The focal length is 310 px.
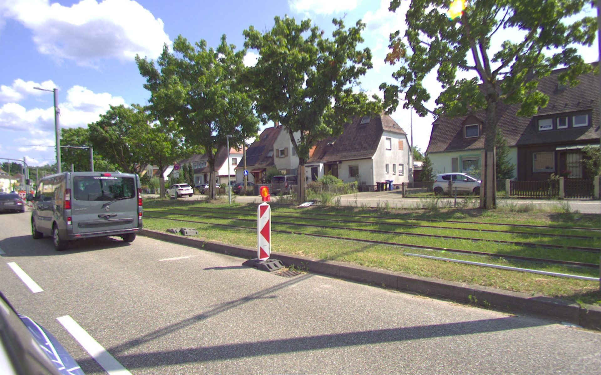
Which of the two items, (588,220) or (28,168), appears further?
(28,168)

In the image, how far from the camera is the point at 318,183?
2828cm

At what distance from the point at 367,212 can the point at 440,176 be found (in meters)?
10.7

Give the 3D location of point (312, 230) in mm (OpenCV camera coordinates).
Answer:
(537, 1372, 10006)

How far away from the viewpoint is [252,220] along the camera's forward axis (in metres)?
13.3

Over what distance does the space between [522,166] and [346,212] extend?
54.3 feet

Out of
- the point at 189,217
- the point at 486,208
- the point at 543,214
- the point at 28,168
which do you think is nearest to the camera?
the point at 543,214

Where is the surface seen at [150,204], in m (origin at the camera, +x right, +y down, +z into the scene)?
(-3.77, 0.45, 8.11)

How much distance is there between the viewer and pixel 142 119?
101 ft

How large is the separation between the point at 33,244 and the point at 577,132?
97.5ft

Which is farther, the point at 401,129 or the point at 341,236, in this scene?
the point at 401,129

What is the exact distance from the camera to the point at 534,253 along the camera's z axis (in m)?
6.10

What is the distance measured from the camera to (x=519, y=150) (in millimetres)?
22939

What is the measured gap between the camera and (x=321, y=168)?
33560 millimetres

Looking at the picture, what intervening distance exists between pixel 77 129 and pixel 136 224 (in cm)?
6120

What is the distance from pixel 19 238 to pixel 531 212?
17653 millimetres

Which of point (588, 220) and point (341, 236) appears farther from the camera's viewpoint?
point (588, 220)

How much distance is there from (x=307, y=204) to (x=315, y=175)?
1642cm

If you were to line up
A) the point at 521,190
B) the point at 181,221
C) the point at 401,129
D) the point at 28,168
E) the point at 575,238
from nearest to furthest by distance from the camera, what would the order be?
the point at 575,238, the point at 181,221, the point at 521,190, the point at 401,129, the point at 28,168

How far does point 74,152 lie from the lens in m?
53.9

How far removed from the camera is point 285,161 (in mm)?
39361

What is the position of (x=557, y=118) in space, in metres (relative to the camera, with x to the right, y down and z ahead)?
(18.53, -4.69, 22.15)

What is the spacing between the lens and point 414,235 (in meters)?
8.49
